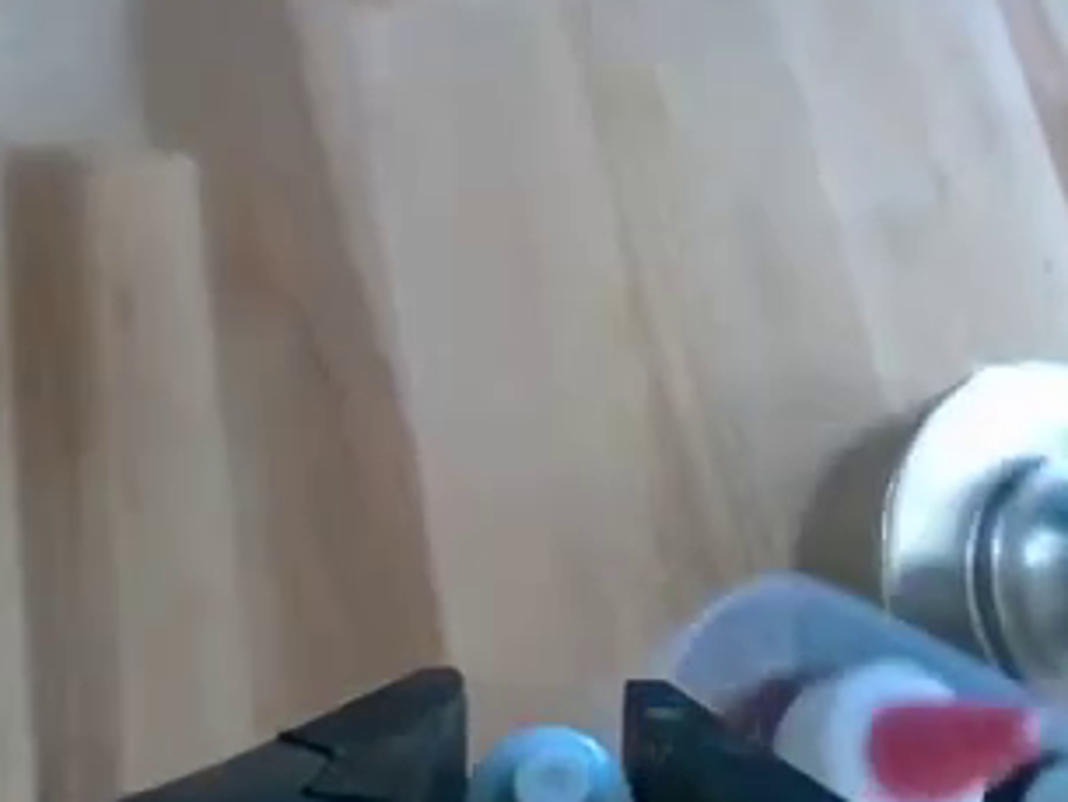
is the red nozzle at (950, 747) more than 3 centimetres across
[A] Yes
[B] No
B

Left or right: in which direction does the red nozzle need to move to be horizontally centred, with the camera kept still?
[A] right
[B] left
B

